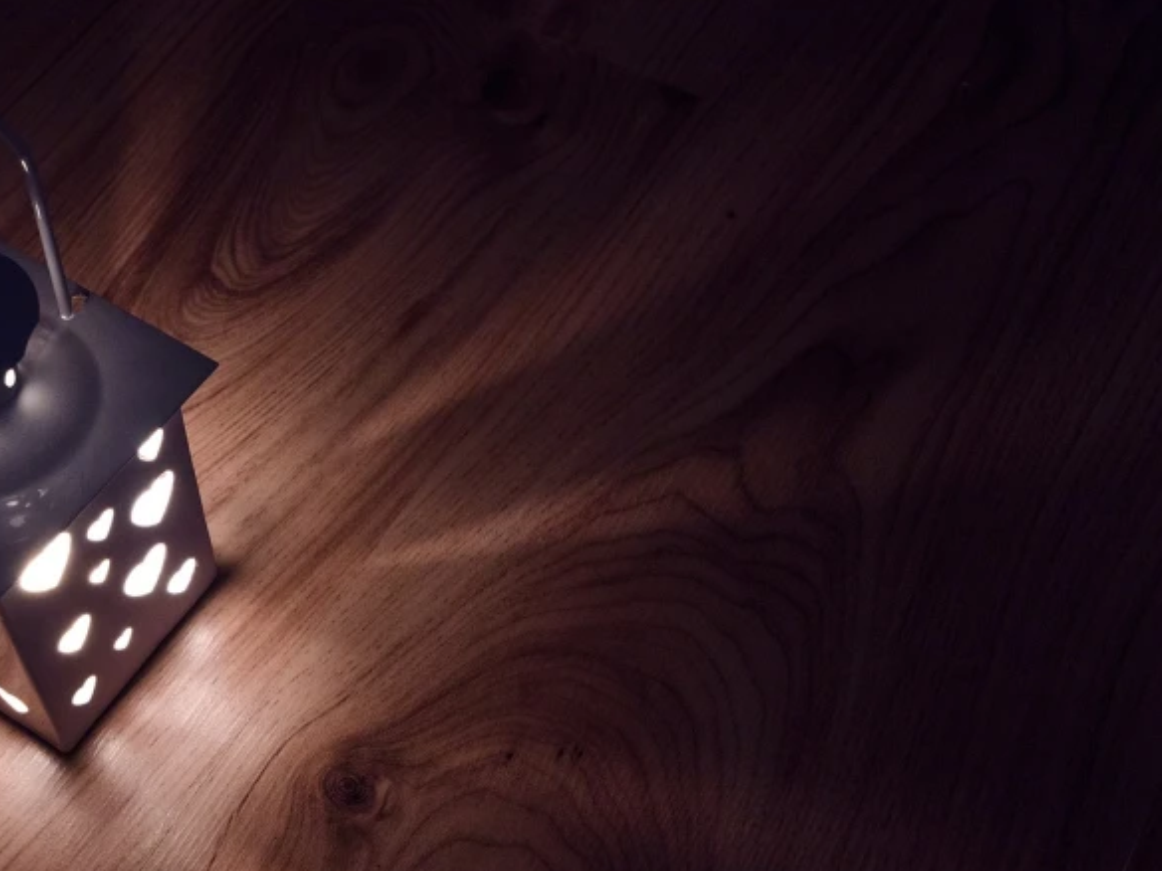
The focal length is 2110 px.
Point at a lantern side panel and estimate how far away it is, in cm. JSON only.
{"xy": [114, 583], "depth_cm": 65.0}
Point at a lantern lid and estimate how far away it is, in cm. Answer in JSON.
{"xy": [0, 452], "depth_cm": 58.6}
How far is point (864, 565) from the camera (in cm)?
72.9
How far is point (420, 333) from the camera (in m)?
0.78
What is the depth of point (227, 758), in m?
0.69
